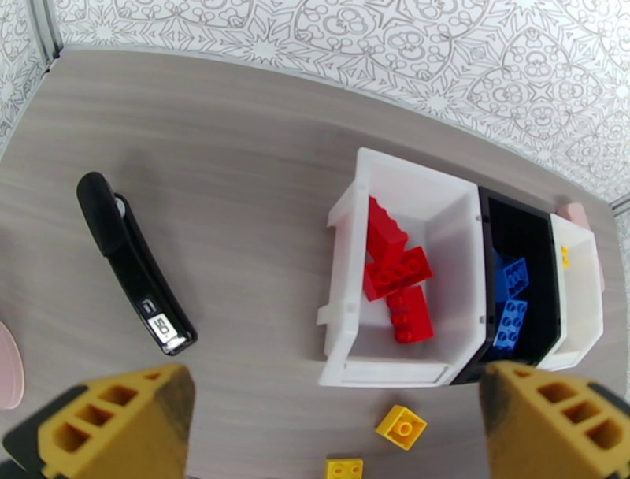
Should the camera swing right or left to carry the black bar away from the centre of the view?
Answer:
right
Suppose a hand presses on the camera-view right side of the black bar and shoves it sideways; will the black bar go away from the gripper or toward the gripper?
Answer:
away from the gripper
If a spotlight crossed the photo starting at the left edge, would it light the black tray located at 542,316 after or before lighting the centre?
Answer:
after
